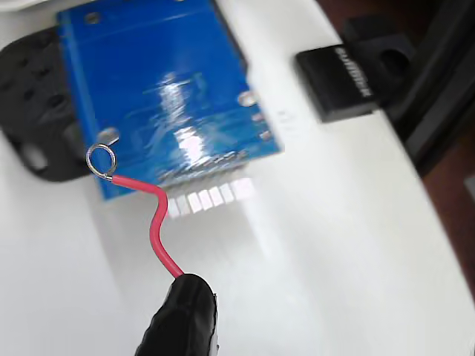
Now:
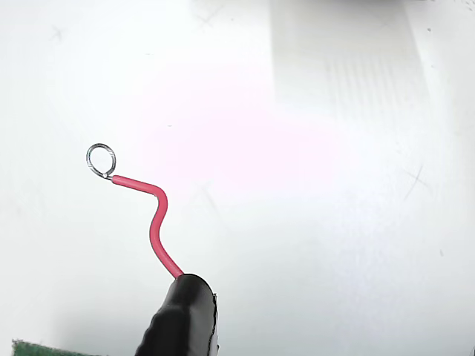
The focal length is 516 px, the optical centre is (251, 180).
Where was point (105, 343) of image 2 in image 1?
out of view
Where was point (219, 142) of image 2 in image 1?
out of view
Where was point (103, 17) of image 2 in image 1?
out of view
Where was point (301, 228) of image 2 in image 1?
out of view
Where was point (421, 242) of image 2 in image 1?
out of view
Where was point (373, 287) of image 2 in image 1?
out of view
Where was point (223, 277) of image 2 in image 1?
out of view
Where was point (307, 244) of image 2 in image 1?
out of view
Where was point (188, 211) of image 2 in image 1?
out of view
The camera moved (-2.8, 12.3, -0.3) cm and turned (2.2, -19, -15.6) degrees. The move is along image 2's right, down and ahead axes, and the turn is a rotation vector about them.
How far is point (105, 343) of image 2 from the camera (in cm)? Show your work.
In image 1: out of view, so can't triangulate
Depth by eye ≈ 23.0 cm
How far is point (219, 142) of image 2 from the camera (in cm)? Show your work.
In image 1: out of view, so can't triangulate
Depth by eye ≈ 27.4 cm
